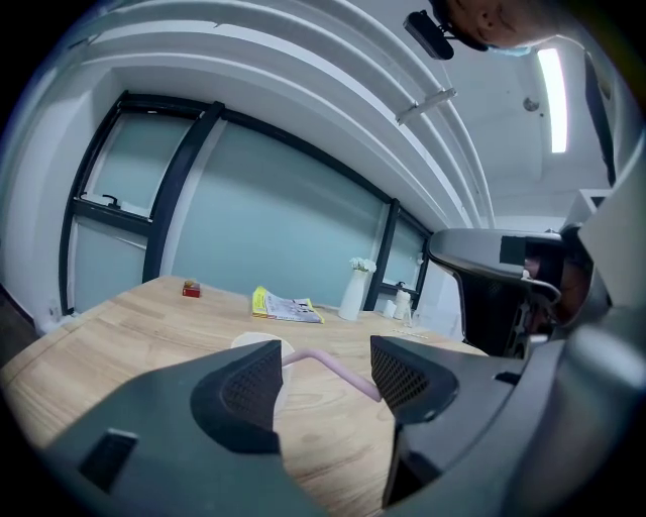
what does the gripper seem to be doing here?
it seems to be handling a thin pinkish, bent object over the table.
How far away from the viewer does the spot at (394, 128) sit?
80.4 cm
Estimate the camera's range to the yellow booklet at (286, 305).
58.3 cm
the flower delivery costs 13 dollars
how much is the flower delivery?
13 dollars
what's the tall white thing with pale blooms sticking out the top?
it's a white vase with flowers in it.
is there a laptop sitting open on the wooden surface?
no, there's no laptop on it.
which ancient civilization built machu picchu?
the inca
